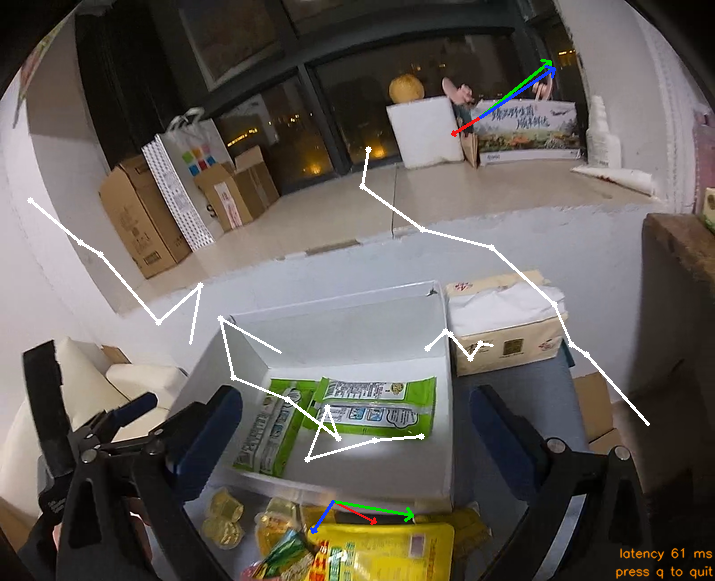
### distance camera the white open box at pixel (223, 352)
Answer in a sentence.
It's roughly 13.5 inches from the lens.

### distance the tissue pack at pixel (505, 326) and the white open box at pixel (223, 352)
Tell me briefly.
Best guess: 13.6 inches.

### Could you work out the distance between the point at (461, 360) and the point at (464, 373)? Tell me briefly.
1.1 inches

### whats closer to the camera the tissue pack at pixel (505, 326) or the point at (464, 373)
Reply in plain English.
The tissue pack at pixel (505, 326), by the look of it.

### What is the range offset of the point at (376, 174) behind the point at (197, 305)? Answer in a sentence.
That's about 6.5 inches.

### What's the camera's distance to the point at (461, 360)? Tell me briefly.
Depth: 11.3 inches.

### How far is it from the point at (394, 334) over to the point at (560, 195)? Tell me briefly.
Roughly 14.1 inches.

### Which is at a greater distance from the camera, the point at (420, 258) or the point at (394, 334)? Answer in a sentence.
I think the point at (420, 258).

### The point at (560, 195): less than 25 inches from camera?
yes

